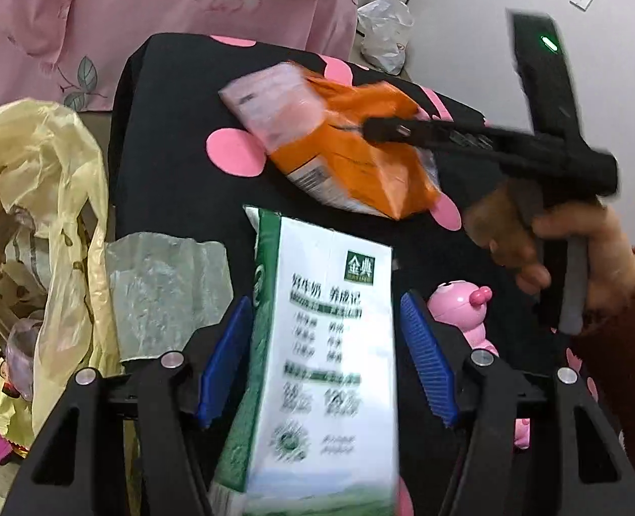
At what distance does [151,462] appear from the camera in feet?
0.15

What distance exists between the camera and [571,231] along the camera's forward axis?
0.435ft

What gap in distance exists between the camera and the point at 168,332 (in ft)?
0.37

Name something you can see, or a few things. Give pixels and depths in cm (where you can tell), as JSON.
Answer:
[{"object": "yellow trash bag", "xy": [25, 211]}, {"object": "clear plastic scrap", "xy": [166, 285]}, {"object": "milk carton", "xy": [322, 386], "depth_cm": 10.1}, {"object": "pink caterpillar toy", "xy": [464, 306], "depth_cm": 14.9}]

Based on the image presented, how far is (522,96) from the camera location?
2.554ft

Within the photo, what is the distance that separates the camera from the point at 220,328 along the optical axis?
9.2 centimetres

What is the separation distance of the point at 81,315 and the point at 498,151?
0.21 meters

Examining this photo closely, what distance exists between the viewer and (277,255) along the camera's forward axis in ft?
0.37

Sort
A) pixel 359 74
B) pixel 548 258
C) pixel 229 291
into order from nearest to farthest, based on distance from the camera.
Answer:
pixel 229 291
pixel 548 258
pixel 359 74

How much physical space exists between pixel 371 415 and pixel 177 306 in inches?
3.42

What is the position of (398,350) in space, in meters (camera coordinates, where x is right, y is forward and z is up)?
(0.041, 0.153, -0.049)

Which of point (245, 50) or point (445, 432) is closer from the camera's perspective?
point (445, 432)

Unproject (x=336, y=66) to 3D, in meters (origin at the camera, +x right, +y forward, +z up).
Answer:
(0.020, 0.296, 0.210)

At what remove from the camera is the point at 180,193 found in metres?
0.15

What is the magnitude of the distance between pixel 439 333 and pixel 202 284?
0.10 metres

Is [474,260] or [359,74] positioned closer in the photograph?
[474,260]

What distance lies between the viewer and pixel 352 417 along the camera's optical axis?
0.10 meters

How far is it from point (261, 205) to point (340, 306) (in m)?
0.08
